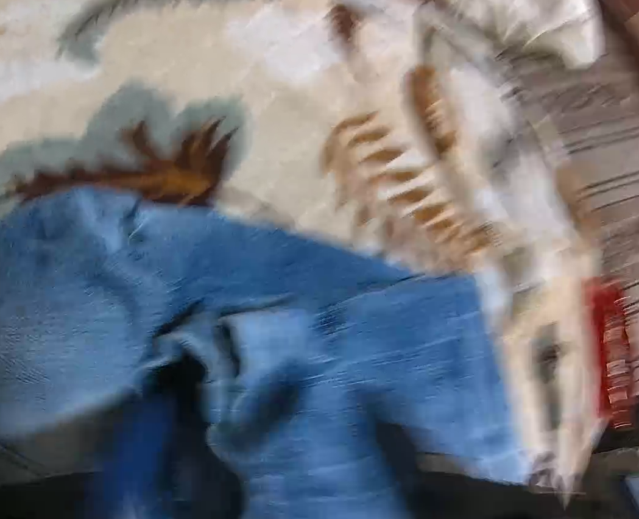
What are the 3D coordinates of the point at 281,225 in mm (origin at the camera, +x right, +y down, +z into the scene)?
(-19, -18, 190)

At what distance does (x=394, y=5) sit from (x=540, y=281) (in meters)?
0.413

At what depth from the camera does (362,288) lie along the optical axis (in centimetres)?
16.0

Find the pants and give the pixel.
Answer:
(16, 316)

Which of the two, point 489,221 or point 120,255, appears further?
point 489,221

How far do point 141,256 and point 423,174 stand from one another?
23.0cm

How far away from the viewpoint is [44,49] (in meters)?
0.149

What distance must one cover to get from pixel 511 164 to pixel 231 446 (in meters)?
0.434

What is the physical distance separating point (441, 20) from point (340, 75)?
0.393 m

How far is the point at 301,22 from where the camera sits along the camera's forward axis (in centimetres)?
27.9

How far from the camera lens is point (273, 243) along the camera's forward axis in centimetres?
14.2

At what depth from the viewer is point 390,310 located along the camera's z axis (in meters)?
0.164

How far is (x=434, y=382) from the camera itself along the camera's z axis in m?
0.168

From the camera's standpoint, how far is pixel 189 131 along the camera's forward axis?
0.180m

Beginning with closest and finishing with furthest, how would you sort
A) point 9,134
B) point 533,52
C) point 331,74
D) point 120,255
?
point 120,255
point 9,134
point 331,74
point 533,52

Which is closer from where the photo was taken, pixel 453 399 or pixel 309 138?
pixel 453 399

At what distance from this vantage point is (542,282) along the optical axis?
0.273 m

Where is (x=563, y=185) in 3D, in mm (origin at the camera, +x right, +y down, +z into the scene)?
(369, -117, 466)
